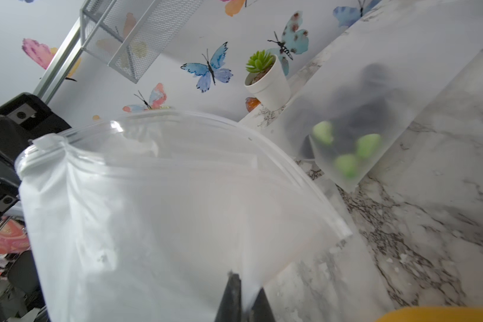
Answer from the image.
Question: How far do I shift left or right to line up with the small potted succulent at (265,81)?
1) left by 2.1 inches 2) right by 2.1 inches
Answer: 2)

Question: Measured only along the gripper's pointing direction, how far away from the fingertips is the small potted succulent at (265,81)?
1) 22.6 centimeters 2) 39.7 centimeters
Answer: 2)

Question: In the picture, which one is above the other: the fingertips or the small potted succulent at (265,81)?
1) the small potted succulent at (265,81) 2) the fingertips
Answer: 1)

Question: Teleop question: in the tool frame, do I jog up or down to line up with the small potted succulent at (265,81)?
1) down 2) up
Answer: 2)

